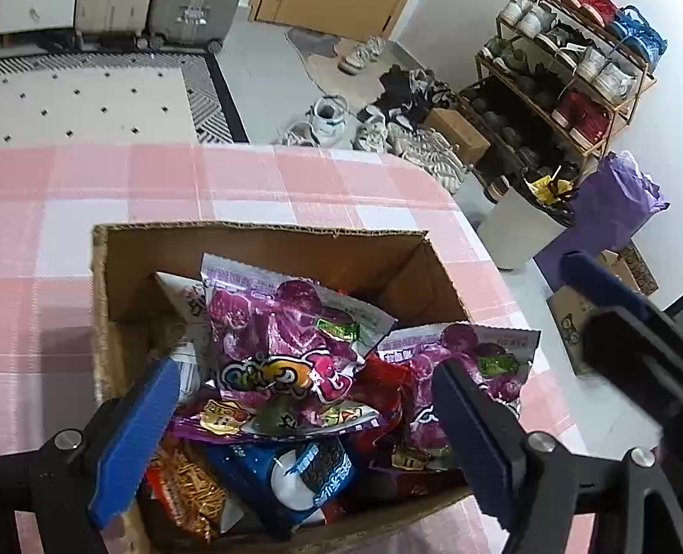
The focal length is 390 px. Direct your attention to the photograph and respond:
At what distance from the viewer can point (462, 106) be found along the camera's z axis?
6.707ft

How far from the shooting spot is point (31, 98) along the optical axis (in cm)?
106.5

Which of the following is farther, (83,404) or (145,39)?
(145,39)

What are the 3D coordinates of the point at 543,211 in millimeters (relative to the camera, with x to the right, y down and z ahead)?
(781, -241, 1338)

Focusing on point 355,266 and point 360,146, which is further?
point 360,146

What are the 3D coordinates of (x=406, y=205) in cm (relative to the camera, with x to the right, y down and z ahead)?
(8.7, -9.4, 50.5)

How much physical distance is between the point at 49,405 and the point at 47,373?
2.5 centimetres

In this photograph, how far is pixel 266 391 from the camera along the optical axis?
184 millimetres

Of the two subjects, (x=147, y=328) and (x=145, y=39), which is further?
(x=145, y=39)

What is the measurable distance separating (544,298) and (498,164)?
29.31 inches

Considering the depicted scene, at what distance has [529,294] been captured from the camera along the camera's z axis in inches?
64.54

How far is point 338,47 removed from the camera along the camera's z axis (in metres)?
2.262

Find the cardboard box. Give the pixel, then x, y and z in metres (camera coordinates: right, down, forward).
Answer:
(252, 239), at (-0.053, -0.022, 0.229)

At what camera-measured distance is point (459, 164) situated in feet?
5.747

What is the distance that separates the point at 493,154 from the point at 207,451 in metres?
2.100

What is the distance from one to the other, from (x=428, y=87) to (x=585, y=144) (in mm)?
1007

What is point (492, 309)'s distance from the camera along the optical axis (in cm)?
44.6

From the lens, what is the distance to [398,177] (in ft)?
1.774
